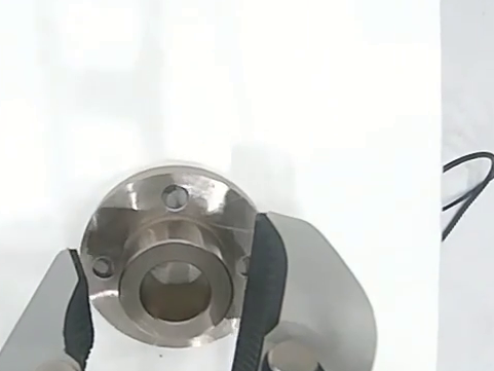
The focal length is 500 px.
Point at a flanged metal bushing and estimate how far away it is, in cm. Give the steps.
Pixel: (163, 251)
Endpoints: (151, 343), (178, 165)
Apparent span = √((178 − 151)² + (343 − 165)²) = 180 px
Real span ≈ 4.9 cm
Distance from the camera = focal length × real span / apparent span = 500 × 4.9 / 180 = 13.6 cm
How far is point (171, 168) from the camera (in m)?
0.14
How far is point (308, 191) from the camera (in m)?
0.15
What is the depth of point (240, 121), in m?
0.14
